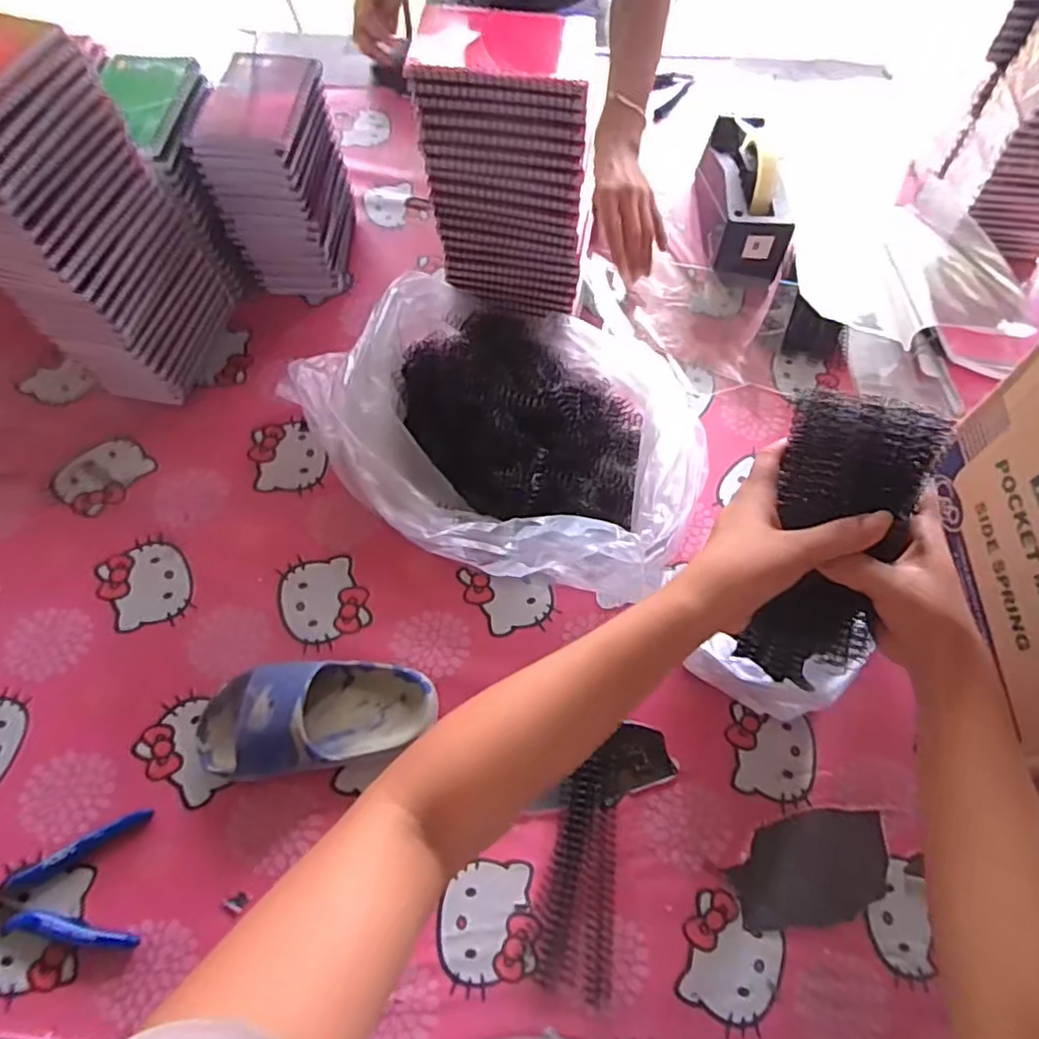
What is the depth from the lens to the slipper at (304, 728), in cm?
50.0
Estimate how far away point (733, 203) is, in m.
0.727
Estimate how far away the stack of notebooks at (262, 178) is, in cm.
67.2
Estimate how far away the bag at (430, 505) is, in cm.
60.5
